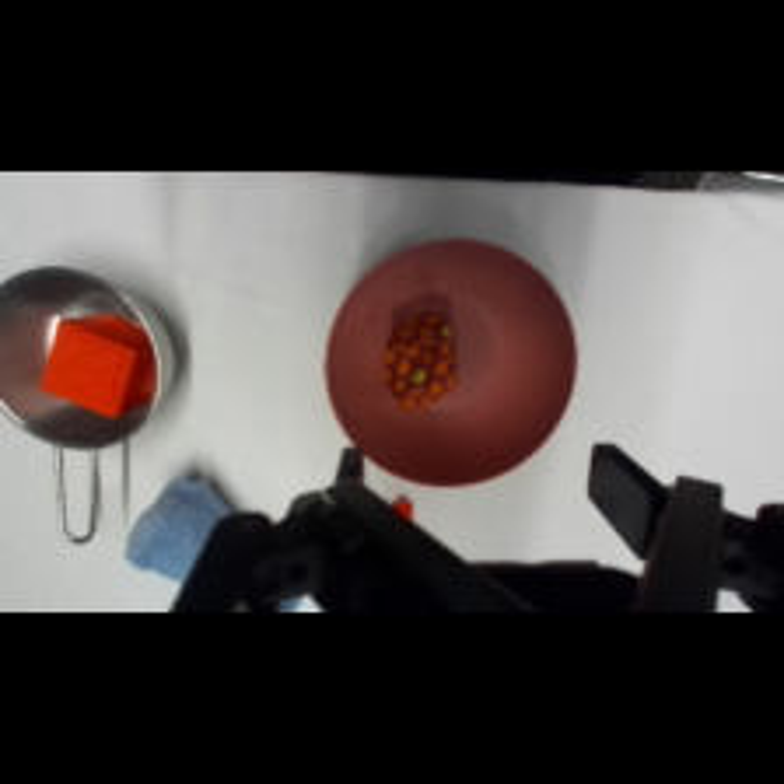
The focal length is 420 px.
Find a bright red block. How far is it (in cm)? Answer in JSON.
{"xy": [92, 365], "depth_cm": 30.5}
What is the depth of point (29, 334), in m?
0.327
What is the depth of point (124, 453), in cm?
37.1
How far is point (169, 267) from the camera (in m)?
0.335
